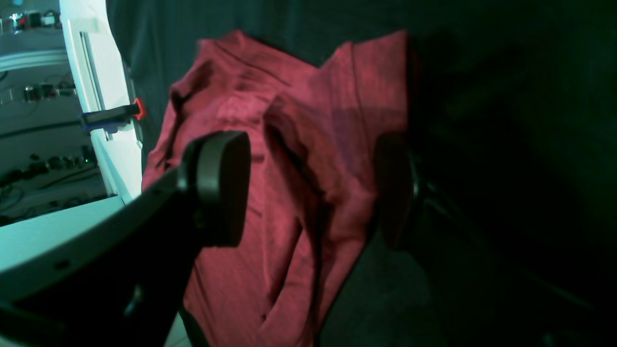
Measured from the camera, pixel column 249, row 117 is 22.5 centimetres away.
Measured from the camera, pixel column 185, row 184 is 8.0 centimetres away.
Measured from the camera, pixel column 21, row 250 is 85.9 centimetres away.
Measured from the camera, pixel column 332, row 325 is 22.2 centimetres away.
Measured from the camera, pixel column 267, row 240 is 22.1 centimetres away.
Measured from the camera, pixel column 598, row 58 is 7.9 centimetres away.
